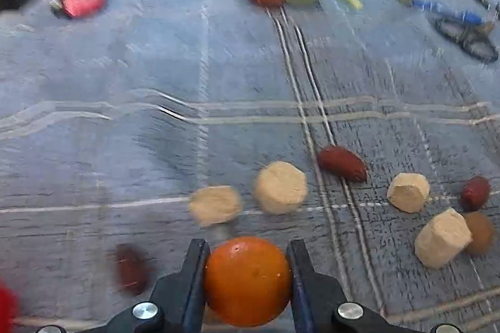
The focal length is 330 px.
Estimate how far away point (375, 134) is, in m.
0.220
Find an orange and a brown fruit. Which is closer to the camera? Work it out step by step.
Orange: at (246, 273), depth ≈ 9.6 cm
Brown fruit: at (338, 160), depth ≈ 19.3 cm
Comparison: 9.6 < 19.3
Closer: orange
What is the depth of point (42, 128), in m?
0.214
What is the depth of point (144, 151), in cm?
20.3
